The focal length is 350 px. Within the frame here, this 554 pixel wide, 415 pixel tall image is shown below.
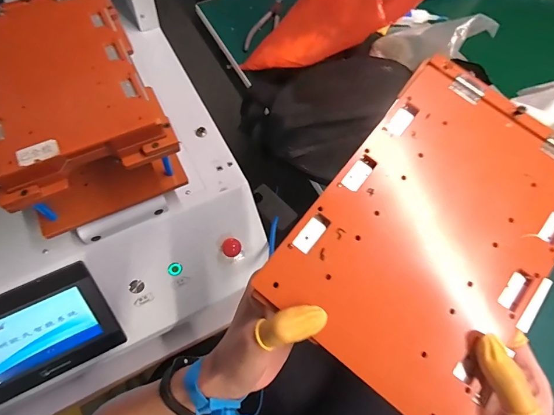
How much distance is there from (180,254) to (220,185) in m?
0.119

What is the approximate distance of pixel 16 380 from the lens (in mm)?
464

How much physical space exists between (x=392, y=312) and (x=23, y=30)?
49.0 centimetres

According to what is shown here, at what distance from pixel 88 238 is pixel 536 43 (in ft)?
3.549

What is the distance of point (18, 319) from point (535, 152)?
601 mm

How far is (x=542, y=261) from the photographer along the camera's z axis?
26.8 cm

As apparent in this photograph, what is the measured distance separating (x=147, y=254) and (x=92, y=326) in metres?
0.130

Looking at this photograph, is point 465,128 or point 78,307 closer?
point 465,128

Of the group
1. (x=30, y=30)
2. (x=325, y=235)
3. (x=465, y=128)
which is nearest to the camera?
(x=325, y=235)

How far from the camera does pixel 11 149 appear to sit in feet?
1.069

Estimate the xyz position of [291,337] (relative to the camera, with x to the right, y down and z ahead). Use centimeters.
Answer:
(0.9, 8.5, 22.9)

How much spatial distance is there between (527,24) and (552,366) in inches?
30.87

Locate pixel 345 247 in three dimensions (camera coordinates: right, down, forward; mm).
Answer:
(48, 29, 257)

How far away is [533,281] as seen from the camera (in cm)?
26.3

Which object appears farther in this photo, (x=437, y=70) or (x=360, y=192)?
(x=437, y=70)

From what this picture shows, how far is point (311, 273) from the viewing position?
0.250 meters

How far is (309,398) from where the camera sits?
0.544 m

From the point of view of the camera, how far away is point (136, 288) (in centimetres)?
50.0

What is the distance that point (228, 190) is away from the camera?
525 millimetres

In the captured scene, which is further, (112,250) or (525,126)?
(112,250)

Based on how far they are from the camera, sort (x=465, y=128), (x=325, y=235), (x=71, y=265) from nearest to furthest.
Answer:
(x=325, y=235) → (x=465, y=128) → (x=71, y=265)

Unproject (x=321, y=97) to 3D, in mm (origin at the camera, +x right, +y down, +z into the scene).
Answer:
(66, -167, 536)

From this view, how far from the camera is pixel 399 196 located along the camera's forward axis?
269 mm
